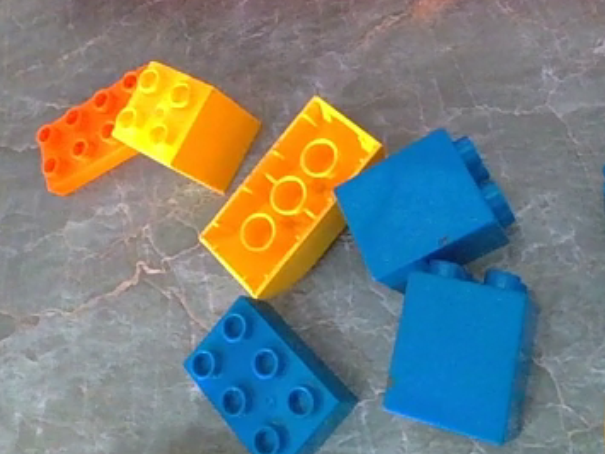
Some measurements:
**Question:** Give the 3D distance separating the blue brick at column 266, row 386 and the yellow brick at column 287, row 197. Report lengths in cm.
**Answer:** ~6.1 cm

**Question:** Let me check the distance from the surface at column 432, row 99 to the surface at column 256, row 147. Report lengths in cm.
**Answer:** ~7.0 cm

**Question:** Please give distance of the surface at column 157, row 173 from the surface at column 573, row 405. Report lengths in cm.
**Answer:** ~17.3 cm

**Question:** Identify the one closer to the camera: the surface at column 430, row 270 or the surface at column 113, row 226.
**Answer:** the surface at column 430, row 270

